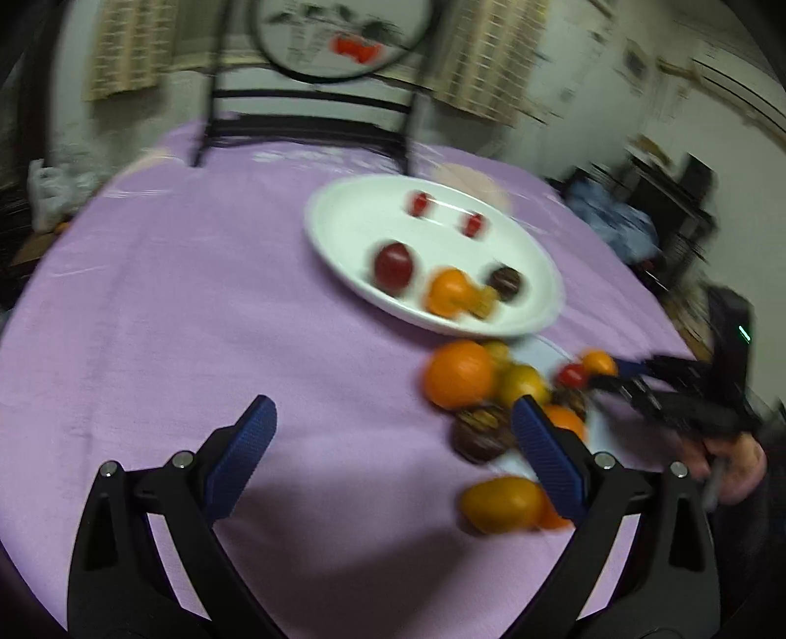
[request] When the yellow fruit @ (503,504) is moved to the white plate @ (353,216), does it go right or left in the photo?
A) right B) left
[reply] B) left
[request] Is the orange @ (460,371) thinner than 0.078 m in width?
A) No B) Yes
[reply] B) Yes
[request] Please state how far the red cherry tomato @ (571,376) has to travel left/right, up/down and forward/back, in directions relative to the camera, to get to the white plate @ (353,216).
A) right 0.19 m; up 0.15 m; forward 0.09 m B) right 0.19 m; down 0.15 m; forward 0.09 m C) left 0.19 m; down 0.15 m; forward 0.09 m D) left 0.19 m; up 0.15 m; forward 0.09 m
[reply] D) left 0.19 m; up 0.15 m; forward 0.09 m
